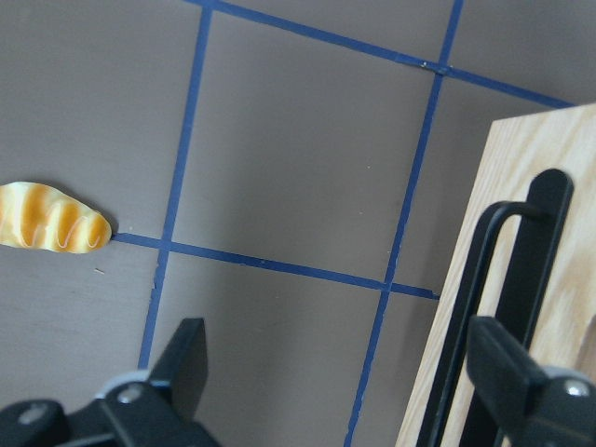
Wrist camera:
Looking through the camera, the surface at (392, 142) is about 454 mm away.
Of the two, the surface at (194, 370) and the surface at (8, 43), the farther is the surface at (8, 43).
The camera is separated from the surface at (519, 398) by 110 mm.
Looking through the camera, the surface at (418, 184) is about 464 mm away.
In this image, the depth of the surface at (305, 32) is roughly 427 mm.
